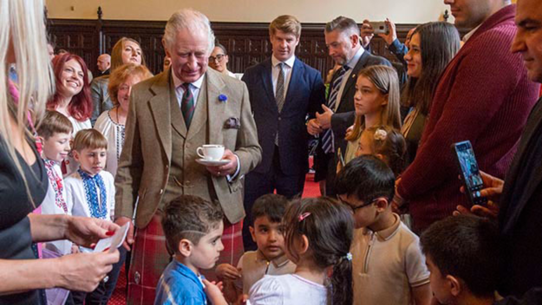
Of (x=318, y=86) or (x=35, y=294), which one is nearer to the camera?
(x=35, y=294)

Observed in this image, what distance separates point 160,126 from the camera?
7.75 ft

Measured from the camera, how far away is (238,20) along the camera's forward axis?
1031cm

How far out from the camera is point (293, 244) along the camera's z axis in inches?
72.6

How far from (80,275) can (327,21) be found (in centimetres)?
942

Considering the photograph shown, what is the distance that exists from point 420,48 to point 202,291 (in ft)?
5.28

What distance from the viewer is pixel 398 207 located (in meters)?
2.38

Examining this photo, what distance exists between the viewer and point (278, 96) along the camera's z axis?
13.6ft

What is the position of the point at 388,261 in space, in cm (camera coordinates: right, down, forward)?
(44, 41, 210)

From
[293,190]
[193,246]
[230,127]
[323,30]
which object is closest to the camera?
[193,246]

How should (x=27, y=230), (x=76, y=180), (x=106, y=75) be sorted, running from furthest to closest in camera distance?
(x=106, y=75) > (x=76, y=180) > (x=27, y=230)

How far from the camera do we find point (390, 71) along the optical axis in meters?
3.20

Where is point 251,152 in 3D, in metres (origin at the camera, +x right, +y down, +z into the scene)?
(-0.09, 0.00, 2.51)

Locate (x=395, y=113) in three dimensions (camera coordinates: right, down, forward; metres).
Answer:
(0.70, -0.22, 3.14)

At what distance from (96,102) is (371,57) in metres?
2.32

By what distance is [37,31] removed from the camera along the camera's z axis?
4.09ft

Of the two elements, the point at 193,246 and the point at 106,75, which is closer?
the point at 193,246

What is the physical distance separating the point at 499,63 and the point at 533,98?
0.63 ft

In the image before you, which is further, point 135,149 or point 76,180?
point 76,180

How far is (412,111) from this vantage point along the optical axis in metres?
2.84

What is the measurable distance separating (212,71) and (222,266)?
0.87m

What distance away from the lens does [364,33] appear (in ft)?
16.1

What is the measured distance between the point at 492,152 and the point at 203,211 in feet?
3.53
